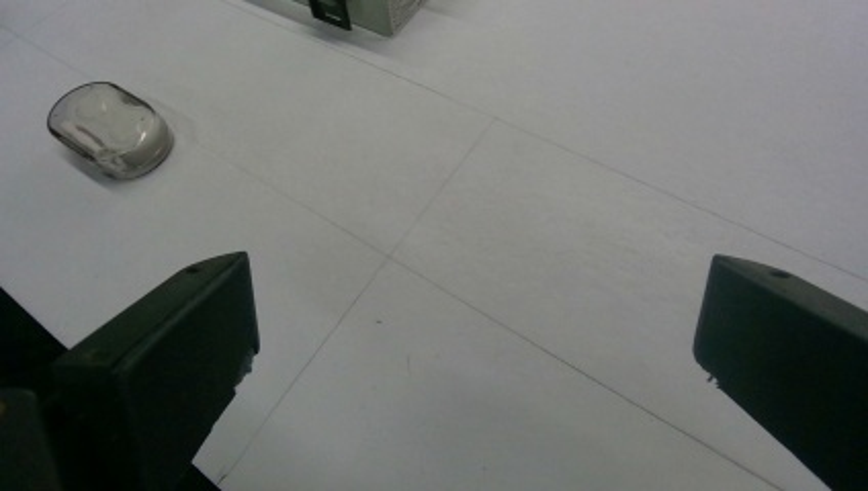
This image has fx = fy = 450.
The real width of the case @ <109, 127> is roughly 41 mm.
